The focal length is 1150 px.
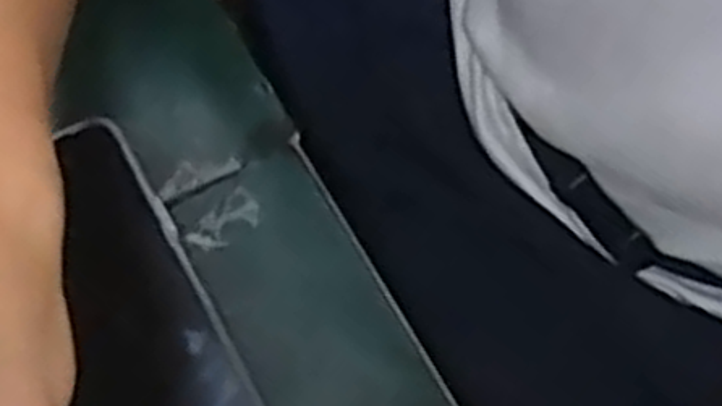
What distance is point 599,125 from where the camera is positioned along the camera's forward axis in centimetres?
45.6

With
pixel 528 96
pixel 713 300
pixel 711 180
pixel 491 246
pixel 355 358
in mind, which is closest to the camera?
pixel 711 180

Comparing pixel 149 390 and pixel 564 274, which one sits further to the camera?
pixel 564 274

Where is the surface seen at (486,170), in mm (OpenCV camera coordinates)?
(67, -17, 624)

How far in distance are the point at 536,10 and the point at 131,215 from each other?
179 millimetres

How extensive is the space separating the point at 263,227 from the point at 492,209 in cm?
19.7

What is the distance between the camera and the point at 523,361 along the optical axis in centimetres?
59.4

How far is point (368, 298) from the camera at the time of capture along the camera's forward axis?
45.5 centimetres

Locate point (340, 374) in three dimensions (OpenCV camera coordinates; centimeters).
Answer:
(-0.8, 6.6, 44.4)

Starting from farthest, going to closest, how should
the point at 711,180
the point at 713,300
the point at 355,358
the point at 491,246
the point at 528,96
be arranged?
the point at 491,246
the point at 713,300
the point at 528,96
the point at 355,358
the point at 711,180

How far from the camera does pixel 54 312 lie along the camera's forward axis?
0.29 metres

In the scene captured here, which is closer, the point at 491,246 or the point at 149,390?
the point at 149,390

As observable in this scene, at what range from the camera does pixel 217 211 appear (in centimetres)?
45.2

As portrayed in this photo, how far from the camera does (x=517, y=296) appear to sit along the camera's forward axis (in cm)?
60.6

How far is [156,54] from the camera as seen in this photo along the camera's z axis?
1.532 ft

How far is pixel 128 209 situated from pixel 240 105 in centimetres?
6.2

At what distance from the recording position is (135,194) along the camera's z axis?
45.1 centimetres

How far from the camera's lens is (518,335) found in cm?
60.0

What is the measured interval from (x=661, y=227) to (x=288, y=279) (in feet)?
0.52

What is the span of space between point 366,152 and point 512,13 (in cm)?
16.8

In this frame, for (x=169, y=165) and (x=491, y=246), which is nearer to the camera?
(x=169, y=165)

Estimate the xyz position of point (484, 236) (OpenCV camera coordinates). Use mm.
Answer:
(65, 18, 616)

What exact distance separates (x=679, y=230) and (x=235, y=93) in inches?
7.38
